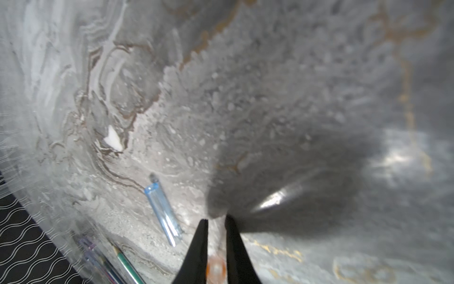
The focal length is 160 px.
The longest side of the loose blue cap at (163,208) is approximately 4.8 cm.
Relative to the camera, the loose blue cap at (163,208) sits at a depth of 11.7 cm.
